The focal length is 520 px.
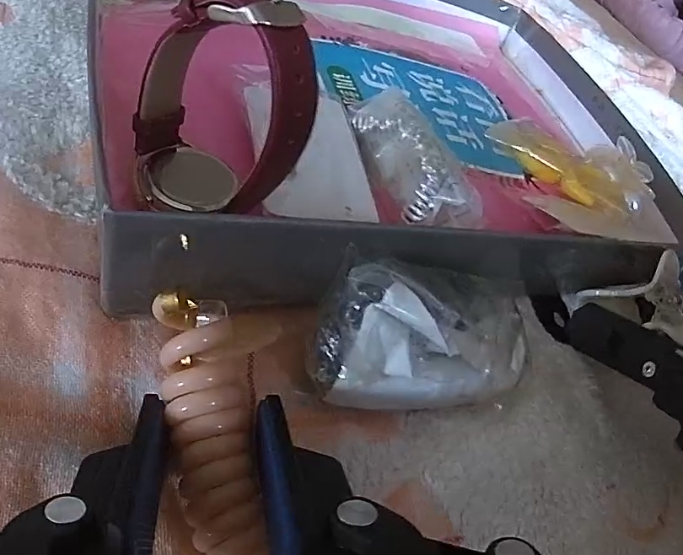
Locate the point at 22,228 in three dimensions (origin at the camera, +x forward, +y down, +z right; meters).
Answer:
(0.127, -0.015, -0.089)

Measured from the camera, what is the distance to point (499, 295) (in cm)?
15.5

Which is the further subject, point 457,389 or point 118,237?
point 457,389

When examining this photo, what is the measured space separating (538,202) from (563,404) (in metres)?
0.09

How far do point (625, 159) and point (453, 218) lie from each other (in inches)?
6.52

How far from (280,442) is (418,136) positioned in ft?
0.41

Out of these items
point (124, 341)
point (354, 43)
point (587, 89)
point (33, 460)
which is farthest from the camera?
point (587, 89)

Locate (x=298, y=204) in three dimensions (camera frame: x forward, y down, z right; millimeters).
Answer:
(158, -22, -13)

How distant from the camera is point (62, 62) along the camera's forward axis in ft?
0.59

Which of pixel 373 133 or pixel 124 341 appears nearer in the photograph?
pixel 124 341

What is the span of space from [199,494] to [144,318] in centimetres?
5.0

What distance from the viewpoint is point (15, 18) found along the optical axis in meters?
0.18

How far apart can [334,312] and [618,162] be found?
8.89 inches

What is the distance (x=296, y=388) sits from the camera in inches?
5.26

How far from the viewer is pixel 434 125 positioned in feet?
0.77

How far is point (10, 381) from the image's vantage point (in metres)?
0.10

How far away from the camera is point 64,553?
0.06 m

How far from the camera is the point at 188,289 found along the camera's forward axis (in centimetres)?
12.2

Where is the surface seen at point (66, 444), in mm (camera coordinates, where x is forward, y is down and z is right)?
(98, 37, -59)

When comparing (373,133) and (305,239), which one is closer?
(305,239)

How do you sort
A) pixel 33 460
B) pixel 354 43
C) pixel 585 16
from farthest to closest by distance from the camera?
pixel 585 16 → pixel 354 43 → pixel 33 460

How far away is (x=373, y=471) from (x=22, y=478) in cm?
8.6

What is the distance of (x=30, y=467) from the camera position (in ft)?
0.30
